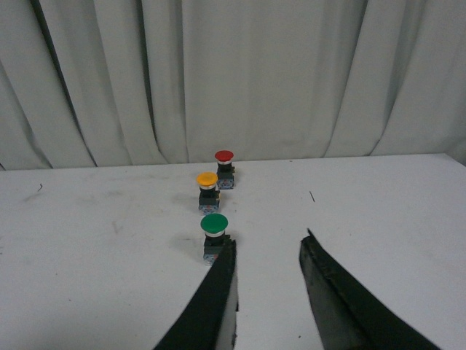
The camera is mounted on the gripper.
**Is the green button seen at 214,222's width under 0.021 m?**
No.

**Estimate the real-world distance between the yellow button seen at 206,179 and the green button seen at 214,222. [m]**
0.127 m.

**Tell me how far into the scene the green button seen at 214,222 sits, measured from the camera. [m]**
0.400 m.

